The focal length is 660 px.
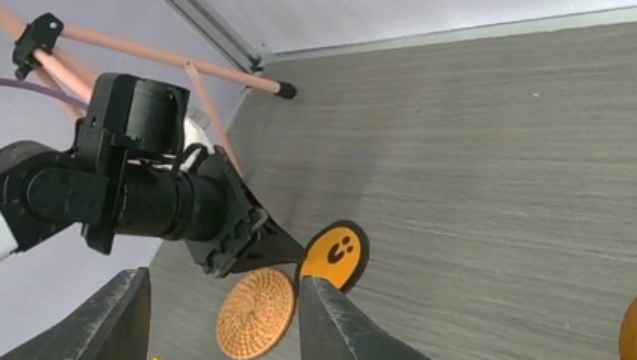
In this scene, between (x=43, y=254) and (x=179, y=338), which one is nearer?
(x=179, y=338)

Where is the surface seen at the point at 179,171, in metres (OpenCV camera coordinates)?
(-0.113, -0.006, 0.518)

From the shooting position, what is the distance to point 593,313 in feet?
1.479

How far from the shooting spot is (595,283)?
462mm

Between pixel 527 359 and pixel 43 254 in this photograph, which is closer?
pixel 527 359

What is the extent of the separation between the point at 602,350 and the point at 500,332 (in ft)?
0.229

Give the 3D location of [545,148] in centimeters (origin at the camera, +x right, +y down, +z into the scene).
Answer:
(17.8, -2.4, 55.0)

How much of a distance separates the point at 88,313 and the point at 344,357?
0.046m

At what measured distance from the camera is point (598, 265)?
18.44 inches

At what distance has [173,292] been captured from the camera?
0.754 m

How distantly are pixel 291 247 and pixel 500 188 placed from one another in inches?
7.23

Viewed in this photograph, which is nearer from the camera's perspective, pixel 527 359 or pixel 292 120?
pixel 527 359

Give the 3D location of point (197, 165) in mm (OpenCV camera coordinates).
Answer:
(-108, -12, 571)

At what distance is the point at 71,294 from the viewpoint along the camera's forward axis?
2.701 ft

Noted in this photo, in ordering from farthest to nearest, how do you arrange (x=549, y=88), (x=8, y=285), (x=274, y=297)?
1. (x=8, y=285)
2. (x=274, y=297)
3. (x=549, y=88)

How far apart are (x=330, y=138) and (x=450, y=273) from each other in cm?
24.7

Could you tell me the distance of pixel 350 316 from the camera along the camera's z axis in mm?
113

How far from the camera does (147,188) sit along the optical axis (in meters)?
0.479

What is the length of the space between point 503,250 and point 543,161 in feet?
0.268

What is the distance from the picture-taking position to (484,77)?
2.096 ft

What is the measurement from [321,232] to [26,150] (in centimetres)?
30.8

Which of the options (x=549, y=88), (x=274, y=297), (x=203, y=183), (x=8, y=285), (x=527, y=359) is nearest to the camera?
(x=527, y=359)

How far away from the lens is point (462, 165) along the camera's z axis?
1.948ft
